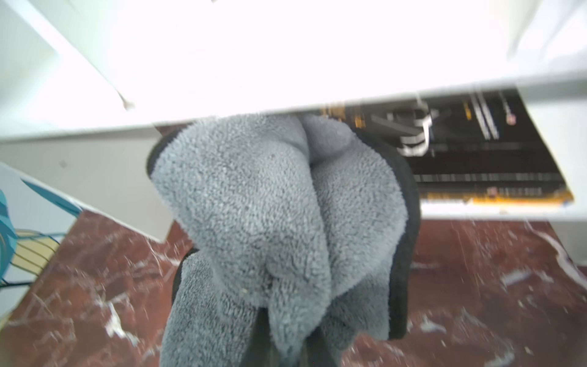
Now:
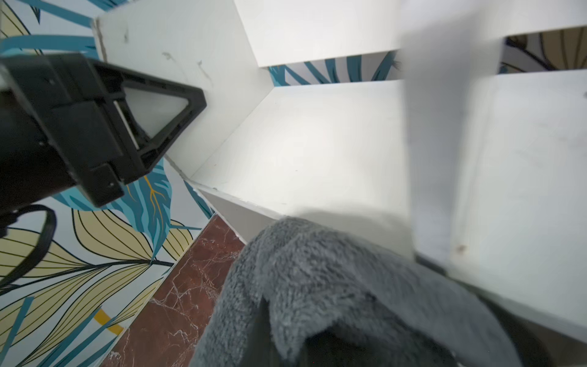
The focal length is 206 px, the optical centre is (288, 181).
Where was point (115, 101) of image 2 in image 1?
out of view
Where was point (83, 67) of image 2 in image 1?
moved
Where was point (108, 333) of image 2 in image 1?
out of view
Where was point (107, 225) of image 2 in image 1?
out of view
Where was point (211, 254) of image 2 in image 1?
[82, 247]
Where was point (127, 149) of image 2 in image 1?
out of view
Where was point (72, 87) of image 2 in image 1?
out of view
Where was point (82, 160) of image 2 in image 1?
out of view
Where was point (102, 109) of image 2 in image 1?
out of view
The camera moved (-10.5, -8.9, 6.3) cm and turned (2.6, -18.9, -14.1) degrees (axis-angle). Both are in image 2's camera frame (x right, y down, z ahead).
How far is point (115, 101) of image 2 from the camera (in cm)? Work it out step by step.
Match in image 1: out of view, so can't triangulate
Depth ≈ 12.1 cm
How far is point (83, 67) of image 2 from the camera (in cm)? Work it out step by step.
Match in image 1: it moved, so can't triangulate
Depth ≈ 9.8 cm
